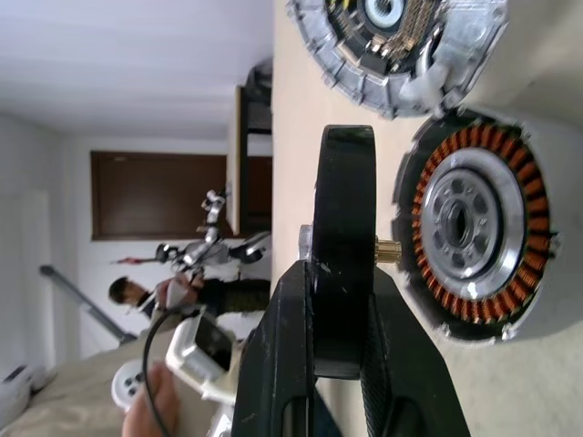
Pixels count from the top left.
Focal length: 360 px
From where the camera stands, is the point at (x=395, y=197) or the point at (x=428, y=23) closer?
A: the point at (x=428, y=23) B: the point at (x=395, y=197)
A
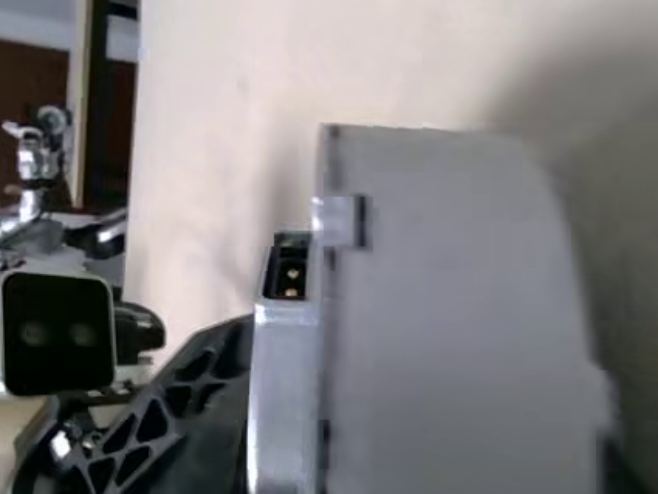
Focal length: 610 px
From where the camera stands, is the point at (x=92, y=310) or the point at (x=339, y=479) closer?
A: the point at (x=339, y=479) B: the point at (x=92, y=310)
A
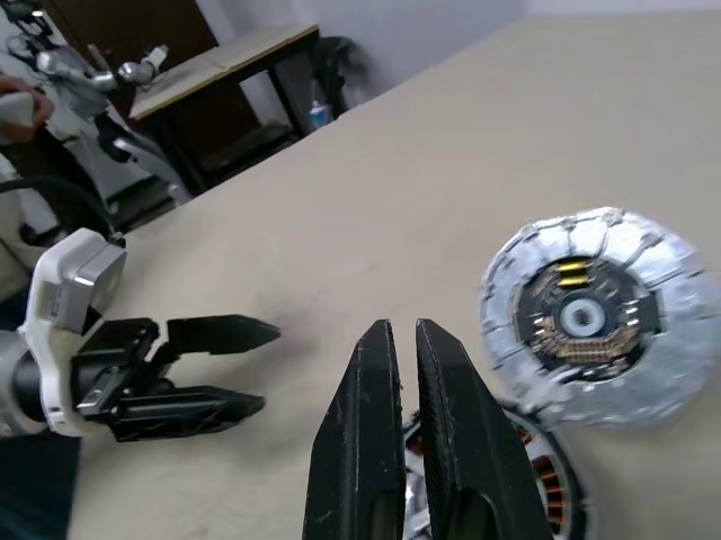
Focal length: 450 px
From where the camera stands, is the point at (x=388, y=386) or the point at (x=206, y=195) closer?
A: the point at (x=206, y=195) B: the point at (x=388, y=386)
B
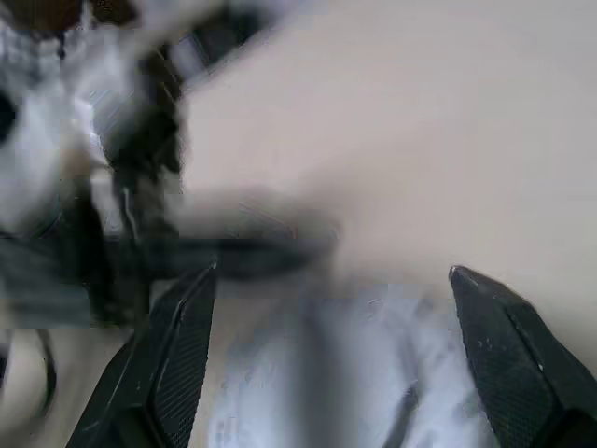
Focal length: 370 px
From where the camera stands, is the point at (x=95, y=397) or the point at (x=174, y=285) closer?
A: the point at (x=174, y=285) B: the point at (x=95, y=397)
B
